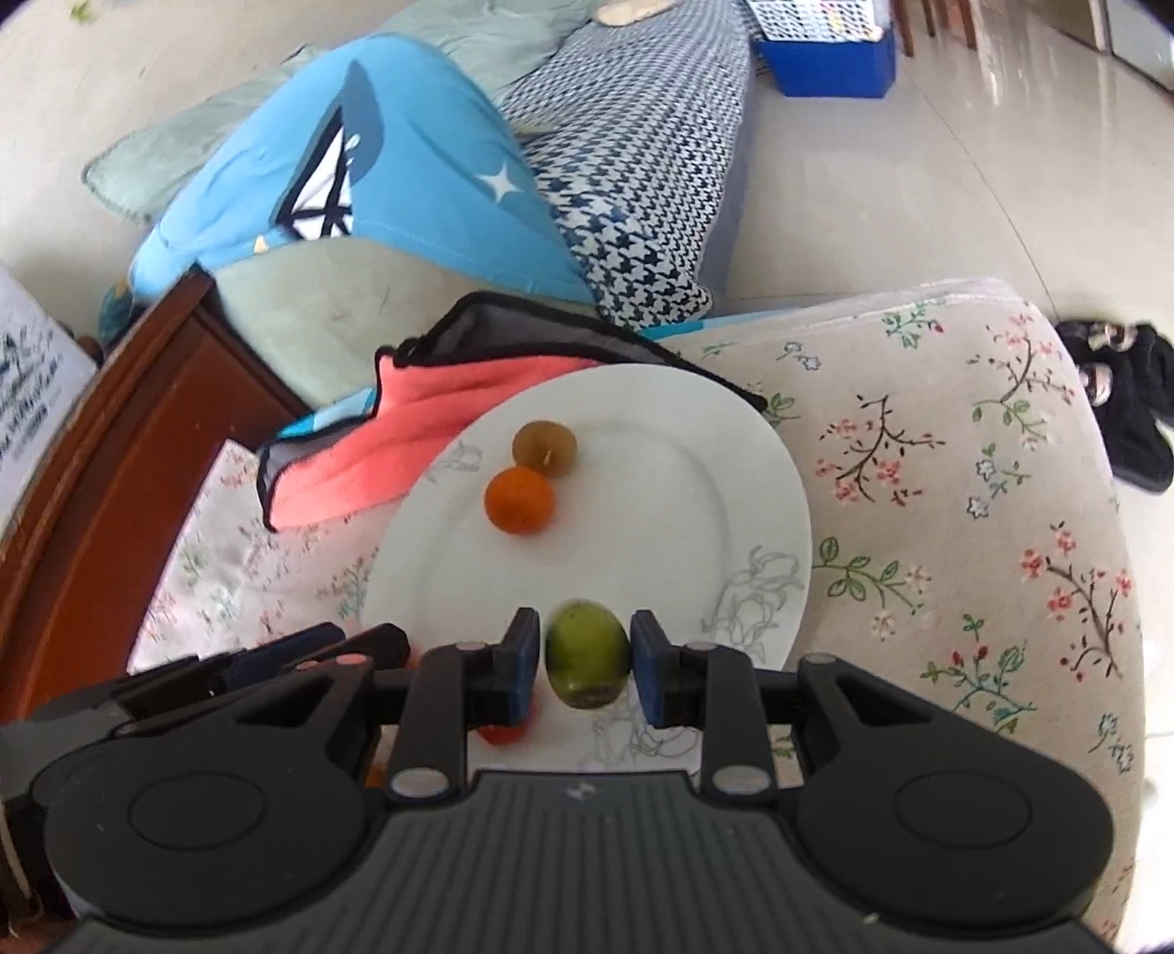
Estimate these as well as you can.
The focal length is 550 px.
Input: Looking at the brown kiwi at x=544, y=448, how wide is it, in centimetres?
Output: 3.0
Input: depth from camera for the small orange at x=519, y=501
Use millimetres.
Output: 227
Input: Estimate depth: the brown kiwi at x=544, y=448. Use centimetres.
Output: 23.8
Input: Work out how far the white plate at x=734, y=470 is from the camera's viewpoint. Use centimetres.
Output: 20.5
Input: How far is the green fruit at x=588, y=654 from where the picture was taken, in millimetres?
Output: 130
